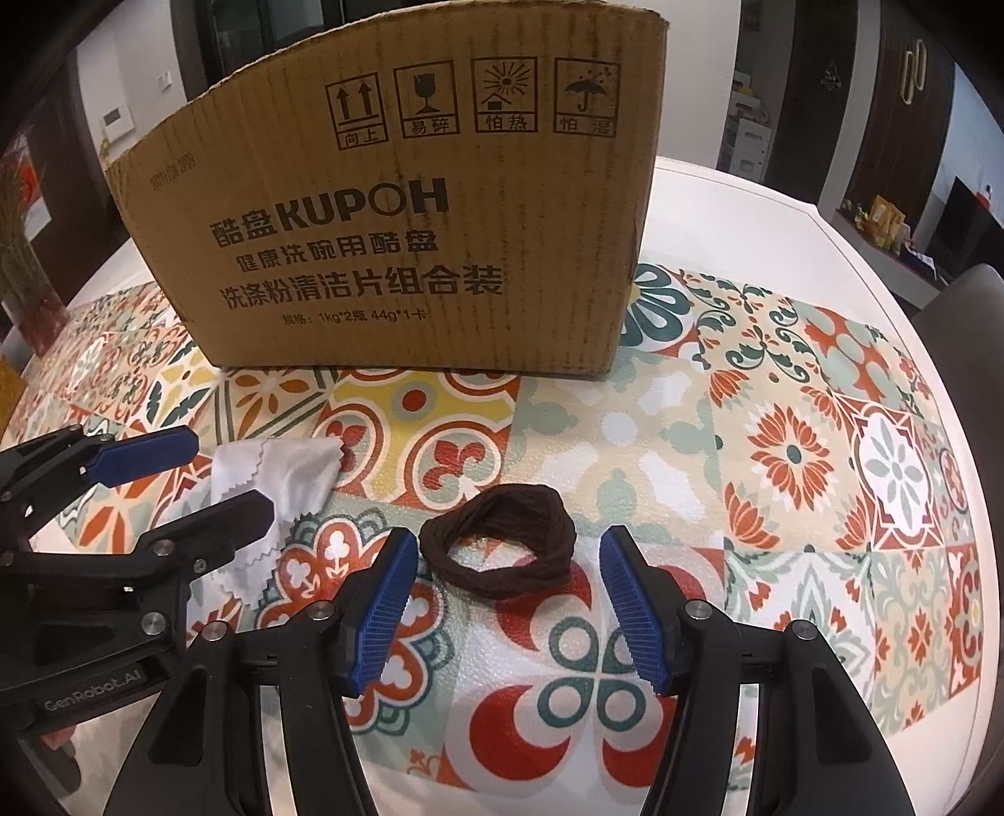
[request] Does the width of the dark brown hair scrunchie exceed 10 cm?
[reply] no
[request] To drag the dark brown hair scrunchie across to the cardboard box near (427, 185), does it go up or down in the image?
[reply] up
